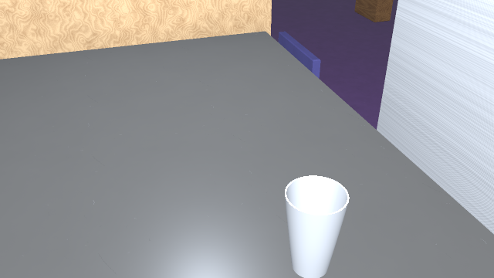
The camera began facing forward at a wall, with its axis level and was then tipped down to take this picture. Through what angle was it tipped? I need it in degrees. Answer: 31
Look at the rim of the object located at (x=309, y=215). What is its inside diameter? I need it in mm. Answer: 48
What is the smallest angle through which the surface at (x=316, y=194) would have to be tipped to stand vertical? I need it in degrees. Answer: 7
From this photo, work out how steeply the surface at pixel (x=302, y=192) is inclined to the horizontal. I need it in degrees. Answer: 84
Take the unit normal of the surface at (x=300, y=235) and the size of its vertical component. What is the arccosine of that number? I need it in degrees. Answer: 83
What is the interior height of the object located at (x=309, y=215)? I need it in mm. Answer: 75
